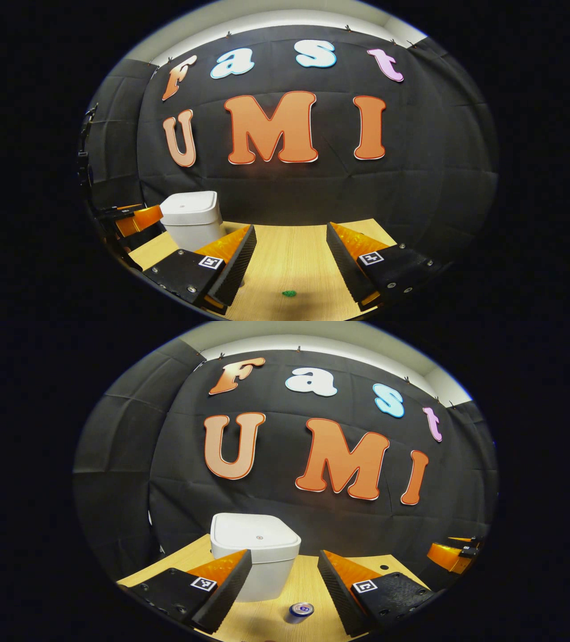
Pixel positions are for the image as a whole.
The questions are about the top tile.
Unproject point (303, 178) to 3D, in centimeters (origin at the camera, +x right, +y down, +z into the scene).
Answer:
(7.5, 6.1, 57.2)

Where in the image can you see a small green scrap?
(289, 293)

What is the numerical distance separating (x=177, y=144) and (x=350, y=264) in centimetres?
78.7

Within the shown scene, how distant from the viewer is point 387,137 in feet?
1.633

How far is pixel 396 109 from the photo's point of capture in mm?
458

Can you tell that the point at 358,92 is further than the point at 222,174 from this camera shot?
No

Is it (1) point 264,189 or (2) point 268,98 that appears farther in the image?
(1) point 264,189

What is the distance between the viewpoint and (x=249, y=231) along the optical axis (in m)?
0.127

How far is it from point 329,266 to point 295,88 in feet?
2.429

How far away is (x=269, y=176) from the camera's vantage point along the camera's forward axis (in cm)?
57.8

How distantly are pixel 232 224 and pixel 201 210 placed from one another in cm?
39.2

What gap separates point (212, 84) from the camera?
49.3 centimetres

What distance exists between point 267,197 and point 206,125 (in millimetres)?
450

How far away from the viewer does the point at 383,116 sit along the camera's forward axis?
474 mm

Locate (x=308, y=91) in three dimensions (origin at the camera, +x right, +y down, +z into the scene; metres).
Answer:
(0.091, -0.323, 0.479)

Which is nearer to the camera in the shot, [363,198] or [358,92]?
[358,92]

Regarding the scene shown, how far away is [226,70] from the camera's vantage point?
1.546ft

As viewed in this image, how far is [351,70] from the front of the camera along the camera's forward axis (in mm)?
436
